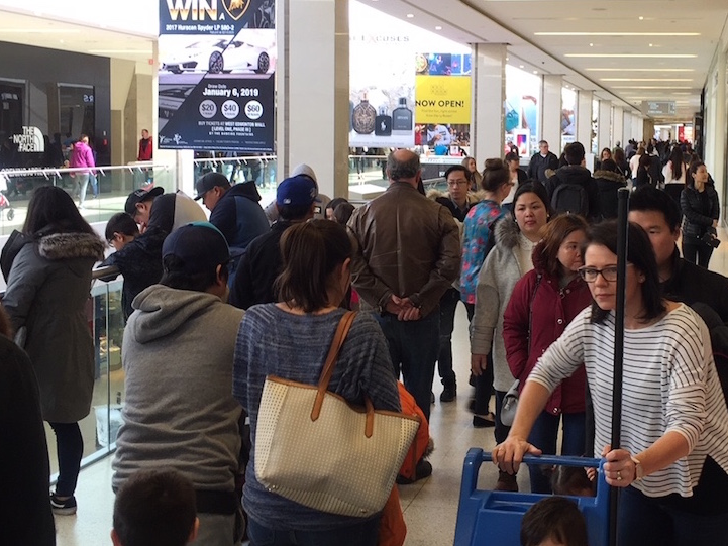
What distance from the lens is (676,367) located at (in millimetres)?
2627

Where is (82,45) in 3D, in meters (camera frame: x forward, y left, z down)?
(29.66, 7.90, -6.37)

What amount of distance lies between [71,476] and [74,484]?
0.24 feet

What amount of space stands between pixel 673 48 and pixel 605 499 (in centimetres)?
2481

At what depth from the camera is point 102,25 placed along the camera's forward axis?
26.0 meters

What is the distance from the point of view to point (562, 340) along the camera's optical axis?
2886 millimetres

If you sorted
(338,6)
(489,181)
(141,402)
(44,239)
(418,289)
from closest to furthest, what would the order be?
(141,402) → (44,239) → (418,289) → (489,181) → (338,6)

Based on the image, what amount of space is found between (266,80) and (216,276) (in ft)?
16.6

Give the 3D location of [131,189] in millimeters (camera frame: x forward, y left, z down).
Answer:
(17724, 3888, -1403)

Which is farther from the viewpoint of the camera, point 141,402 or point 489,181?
point 489,181

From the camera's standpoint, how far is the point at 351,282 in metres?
5.86

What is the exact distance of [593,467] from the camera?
8.37 feet

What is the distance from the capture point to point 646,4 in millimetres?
16883

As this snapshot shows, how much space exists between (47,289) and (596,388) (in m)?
2.76

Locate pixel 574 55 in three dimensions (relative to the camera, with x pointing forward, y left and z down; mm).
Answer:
(27461, -5412, -5622)

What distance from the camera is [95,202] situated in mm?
16641

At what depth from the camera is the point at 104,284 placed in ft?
19.4

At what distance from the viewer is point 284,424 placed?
279cm

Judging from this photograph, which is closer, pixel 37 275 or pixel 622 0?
pixel 37 275

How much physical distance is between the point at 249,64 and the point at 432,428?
3132 mm

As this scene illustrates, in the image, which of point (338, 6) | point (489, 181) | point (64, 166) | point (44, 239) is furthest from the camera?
point (64, 166)

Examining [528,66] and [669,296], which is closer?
[669,296]

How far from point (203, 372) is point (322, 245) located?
0.53m
